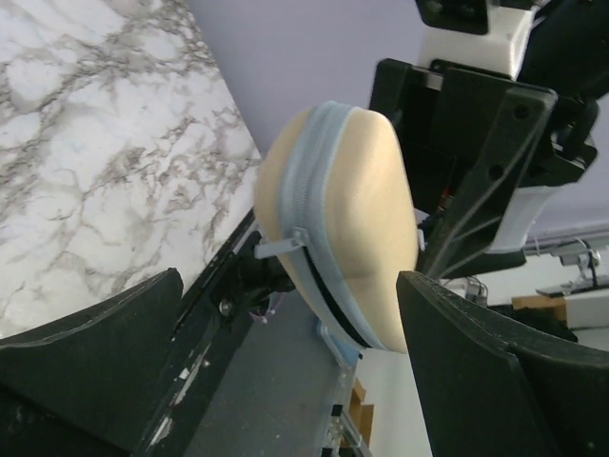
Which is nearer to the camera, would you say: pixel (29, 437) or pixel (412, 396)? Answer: I'd say pixel (29, 437).
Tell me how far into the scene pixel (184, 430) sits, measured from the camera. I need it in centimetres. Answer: The depth is 52 cm.
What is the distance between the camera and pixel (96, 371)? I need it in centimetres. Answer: 9 cm, roughly.
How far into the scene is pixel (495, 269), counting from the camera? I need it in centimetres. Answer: Approximately 50 cm.
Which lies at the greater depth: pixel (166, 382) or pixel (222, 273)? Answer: The farther one is pixel (222, 273).
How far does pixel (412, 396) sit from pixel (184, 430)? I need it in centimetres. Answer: Around 230 cm, point to point.
